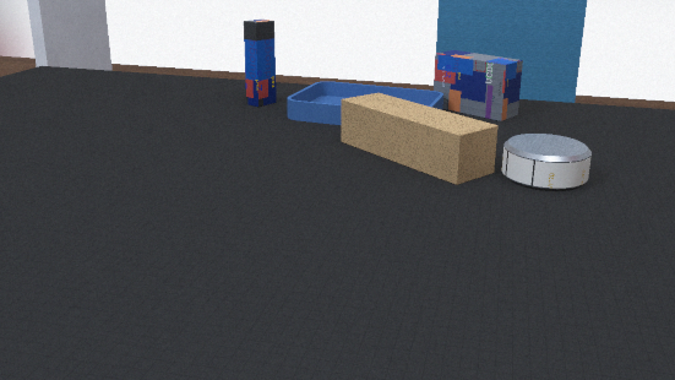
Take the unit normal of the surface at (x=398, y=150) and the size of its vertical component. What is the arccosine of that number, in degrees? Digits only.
90

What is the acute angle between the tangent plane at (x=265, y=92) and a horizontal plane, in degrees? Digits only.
90

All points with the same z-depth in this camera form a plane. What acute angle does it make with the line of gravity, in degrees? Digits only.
21

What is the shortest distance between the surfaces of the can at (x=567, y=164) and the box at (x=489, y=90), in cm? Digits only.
17

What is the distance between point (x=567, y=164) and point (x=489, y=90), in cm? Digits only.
27

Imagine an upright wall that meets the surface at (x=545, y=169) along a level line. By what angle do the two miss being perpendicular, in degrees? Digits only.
90

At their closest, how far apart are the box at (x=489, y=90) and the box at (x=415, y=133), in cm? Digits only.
16

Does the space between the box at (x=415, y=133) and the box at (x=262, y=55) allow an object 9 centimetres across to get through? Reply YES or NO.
YES.

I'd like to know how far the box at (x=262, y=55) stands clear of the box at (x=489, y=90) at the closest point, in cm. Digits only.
22

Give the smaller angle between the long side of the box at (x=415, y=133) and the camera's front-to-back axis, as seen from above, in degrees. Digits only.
39

